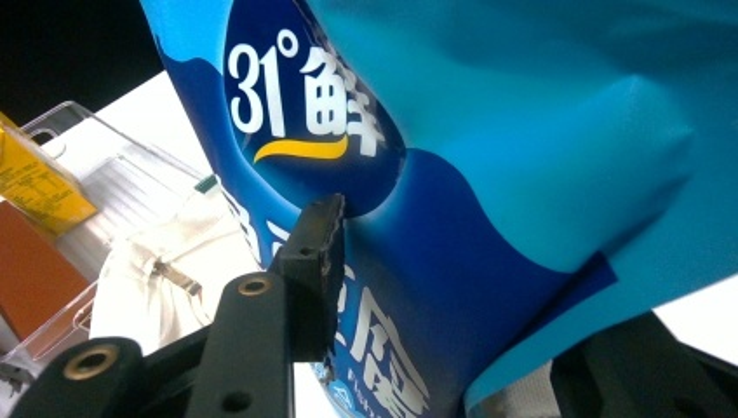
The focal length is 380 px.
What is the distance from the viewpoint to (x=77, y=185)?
38.4 cm

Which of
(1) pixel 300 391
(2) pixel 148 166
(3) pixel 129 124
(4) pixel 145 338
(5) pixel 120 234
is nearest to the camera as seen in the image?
(4) pixel 145 338

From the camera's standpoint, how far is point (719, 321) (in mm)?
237

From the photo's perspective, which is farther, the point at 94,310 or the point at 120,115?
the point at 120,115

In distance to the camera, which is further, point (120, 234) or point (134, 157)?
point (134, 157)

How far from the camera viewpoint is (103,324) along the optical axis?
0.683ft

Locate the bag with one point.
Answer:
(486,131)

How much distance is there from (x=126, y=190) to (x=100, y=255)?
0.083 meters

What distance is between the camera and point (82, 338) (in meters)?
0.239

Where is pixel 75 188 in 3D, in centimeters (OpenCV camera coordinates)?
(-28.4, -1.9, 36.5)

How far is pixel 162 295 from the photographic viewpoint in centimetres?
23.8

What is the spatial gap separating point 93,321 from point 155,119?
1.184 ft

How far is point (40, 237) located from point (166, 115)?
25.0 centimetres

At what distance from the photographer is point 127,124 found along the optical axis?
0.497 meters

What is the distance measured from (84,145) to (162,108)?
0.105 m

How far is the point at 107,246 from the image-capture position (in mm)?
360

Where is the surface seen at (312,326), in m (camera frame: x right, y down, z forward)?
(-0.011, 0.023, 0.075)

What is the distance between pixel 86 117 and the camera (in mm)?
524
